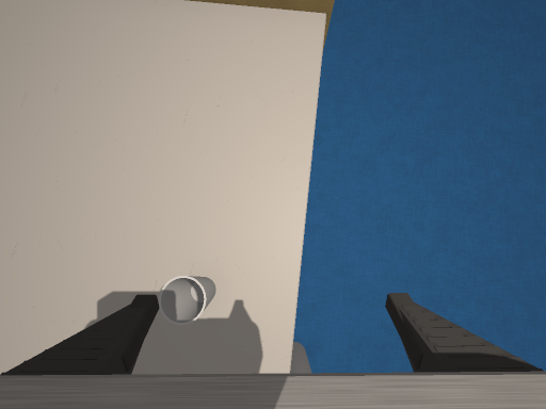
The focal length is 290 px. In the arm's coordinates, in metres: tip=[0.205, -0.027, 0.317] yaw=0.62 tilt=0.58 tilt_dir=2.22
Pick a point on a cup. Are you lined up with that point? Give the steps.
Cup: pixel (186, 298)
Where the gripper would land: (276, 264)
Gap right in the picture ≈ -0.149 m
Gap up in the picture ≈ -0.054 m
Picture right, in the arm's axes = (cos(yaw), sin(yaw)) = (cos(0.62), sin(0.62)) = (0.814, 0.581)
Picture up, in the arm's axes = (-sin(yaw), cos(yaw)) = (-0.581, 0.814)
Move = gap right × picture right + gap up × picture up = -0.149 × (0.814, 0.581) + (-0.054) × (-0.581, 0.814) = (-0.090, -0.131) m
New position = tip + move = (0.205, -0.027) + (-0.090, -0.131) = (0.115, -0.158) m
Distance to move = √((-0.090)² + (-0.131)²) = 0.159 m
Lined up (within 0.02 m)? 0.159 ≥ 0.02, so no
